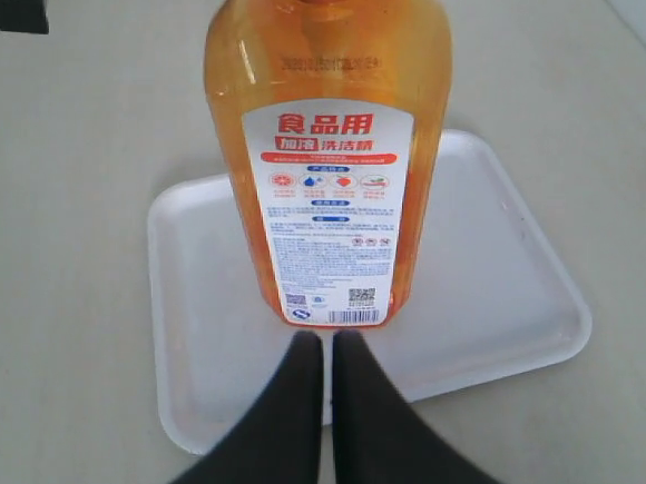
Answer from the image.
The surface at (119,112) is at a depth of 47.0 cm.
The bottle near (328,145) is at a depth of 19.5 cm.
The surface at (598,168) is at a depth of 42.5 cm.
